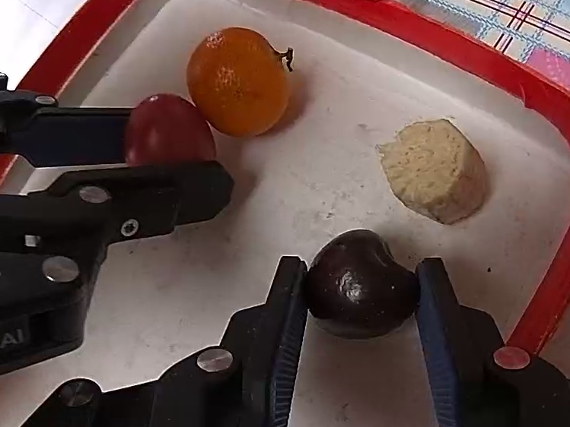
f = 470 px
- If the robot picked up the beige chunk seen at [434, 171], which horizontal direction would it need to carry it to reach the orange seen at [236, 71]?
- Left.
- Is the beige chunk too wide for a parallel gripper with a 0.04m stroke?
- No.
- To place the orange seen at [236, 71] at the beige chunk, would a person move it down or up in the picture?
- Down.
- Does the orange seen at [236, 71] span more than 0.07m in width?
- No.
